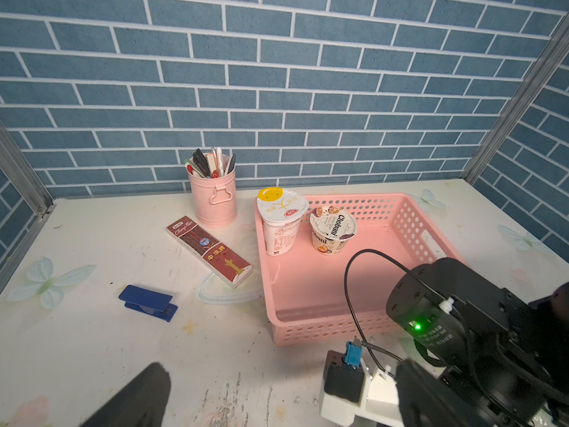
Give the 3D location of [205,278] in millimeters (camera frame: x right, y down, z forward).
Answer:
(-142, 110, 418)

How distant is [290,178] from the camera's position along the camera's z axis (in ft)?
2.201

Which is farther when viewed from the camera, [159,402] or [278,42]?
[278,42]

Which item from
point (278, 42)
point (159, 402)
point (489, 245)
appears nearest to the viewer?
point (159, 402)

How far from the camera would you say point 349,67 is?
532 mm

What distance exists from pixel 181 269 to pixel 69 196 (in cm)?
38.5

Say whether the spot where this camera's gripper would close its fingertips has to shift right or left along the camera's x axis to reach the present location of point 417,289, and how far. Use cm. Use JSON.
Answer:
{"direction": "right", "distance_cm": 10.8}

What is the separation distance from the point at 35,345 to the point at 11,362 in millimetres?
26

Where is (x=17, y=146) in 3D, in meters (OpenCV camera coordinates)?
(-0.545, -0.129, 0.487)

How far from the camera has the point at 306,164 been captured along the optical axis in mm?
656

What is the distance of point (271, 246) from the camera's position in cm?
44.5

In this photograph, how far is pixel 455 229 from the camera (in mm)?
595

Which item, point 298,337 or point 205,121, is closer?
point 298,337

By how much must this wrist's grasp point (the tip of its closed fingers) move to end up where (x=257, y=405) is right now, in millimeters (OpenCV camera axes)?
(-33, 174, 199)

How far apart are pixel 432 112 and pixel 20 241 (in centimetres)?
100.1

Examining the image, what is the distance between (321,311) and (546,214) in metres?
0.665

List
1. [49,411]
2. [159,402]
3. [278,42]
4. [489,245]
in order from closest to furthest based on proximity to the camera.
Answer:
1. [159,402]
2. [49,411]
3. [278,42]
4. [489,245]

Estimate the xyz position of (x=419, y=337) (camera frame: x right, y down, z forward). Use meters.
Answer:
(0.102, 0.088, 0.177)

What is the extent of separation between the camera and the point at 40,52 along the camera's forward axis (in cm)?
41.5

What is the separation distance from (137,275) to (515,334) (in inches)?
19.11

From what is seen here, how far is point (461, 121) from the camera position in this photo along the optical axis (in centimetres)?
67.6

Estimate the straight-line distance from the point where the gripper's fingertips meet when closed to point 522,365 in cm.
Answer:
16.8

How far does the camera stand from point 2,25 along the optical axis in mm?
387

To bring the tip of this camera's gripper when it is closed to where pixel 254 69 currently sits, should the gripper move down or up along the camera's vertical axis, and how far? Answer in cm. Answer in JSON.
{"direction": "up", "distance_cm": 32.6}

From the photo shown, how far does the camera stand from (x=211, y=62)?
475mm

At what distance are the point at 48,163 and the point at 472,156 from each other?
1.126 metres

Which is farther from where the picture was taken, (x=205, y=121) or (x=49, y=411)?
(x=205, y=121)
